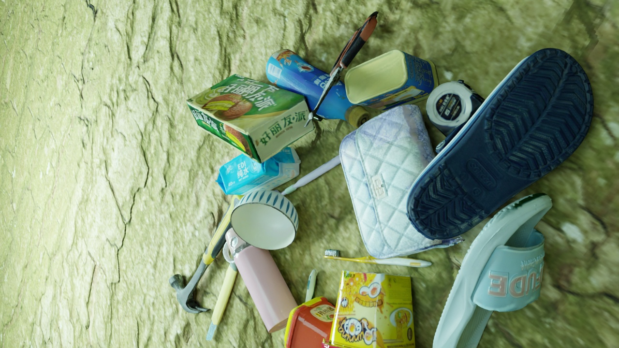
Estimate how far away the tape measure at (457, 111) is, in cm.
58.0
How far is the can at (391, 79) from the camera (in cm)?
61.4
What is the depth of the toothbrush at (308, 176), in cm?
75.9
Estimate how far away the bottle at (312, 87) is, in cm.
70.8
